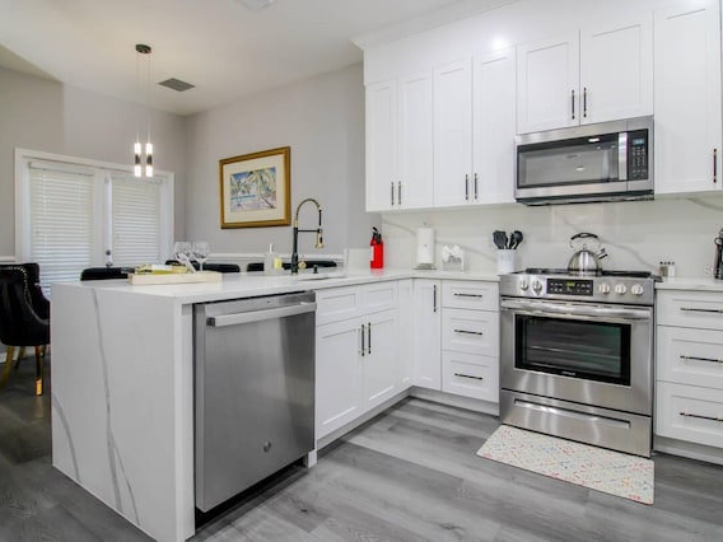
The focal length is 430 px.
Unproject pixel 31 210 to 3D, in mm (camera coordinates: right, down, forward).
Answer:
(-3431, -628, 4425)

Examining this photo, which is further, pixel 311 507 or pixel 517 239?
pixel 517 239

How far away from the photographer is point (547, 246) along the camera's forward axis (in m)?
3.11

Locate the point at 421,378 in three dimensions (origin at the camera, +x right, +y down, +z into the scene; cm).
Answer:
(44, 78, 312)

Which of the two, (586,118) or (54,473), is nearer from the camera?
(54,473)

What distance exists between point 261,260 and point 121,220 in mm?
1848

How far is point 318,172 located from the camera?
4.43 m

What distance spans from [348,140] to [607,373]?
2.99 metres

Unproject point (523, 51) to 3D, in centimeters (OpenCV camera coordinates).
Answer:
(110, -149, 291)

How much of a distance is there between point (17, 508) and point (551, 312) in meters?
2.82

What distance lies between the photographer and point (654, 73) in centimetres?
253

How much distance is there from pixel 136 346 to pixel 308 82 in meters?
3.67

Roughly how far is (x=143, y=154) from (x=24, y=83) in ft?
4.05

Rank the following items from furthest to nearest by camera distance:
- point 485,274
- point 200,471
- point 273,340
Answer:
point 485,274 → point 273,340 → point 200,471

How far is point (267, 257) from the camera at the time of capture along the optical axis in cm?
289

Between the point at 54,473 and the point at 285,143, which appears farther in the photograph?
the point at 285,143

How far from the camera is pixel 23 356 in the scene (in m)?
4.26

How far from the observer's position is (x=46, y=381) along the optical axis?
3.62 metres

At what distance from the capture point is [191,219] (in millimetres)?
5780

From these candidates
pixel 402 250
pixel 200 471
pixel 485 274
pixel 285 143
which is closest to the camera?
pixel 200 471

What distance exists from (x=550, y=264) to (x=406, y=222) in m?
1.24

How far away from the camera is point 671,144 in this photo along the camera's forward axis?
2499 millimetres

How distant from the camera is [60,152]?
181 inches
